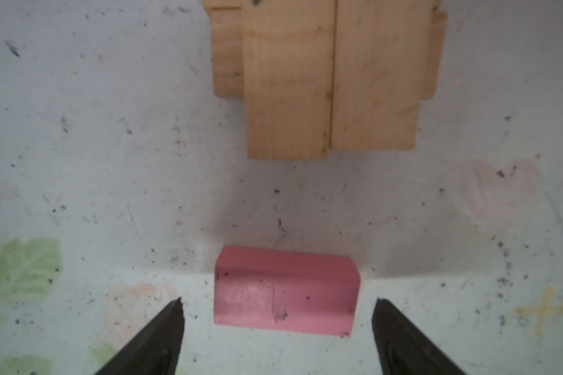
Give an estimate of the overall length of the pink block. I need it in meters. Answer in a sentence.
The overall length of the pink block works out to 0.059 m.
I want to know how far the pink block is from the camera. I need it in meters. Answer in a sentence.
The estimated depth of the pink block from the camera is 0.095 m.
